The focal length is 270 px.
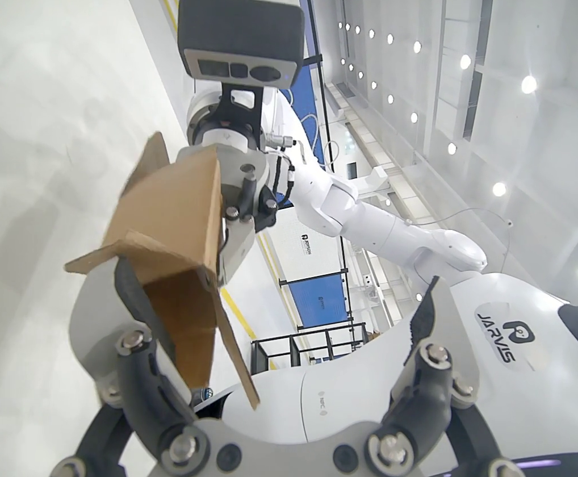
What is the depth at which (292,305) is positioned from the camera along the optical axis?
13.703 ft

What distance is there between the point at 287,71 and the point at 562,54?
4.368m

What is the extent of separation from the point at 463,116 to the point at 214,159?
544.7cm

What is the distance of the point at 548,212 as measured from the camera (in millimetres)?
3308

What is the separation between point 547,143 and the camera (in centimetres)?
318.0

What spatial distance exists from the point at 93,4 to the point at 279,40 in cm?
40.5

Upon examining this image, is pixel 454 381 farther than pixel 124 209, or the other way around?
pixel 124 209

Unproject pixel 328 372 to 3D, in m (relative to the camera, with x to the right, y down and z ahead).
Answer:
(0.072, 0.243, 0.469)

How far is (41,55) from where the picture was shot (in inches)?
10.58

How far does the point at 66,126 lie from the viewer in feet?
0.946

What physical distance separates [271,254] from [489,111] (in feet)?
12.208

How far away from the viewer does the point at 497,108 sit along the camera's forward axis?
12.312 feet

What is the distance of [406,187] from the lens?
19.175ft

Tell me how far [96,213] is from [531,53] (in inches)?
184.07

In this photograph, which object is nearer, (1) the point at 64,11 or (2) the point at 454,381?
(2) the point at 454,381

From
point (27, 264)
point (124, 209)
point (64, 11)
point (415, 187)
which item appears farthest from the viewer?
point (415, 187)

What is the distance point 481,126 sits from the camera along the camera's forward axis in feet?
13.374

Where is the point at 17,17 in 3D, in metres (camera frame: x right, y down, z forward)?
(-0.257, -0.212, 0.243)

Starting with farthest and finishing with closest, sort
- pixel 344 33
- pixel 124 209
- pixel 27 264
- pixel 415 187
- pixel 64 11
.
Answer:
pixel 344 33, pixel 415 187, pixel 64 11, pixel 27 264, pixel 124 209

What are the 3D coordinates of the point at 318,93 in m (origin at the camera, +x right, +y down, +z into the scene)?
(0.302, -1.486, 2.923)

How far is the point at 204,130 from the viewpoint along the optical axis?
0.242m

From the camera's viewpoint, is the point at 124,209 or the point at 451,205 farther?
the point at 451,205

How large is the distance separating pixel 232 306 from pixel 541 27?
176.28 inches
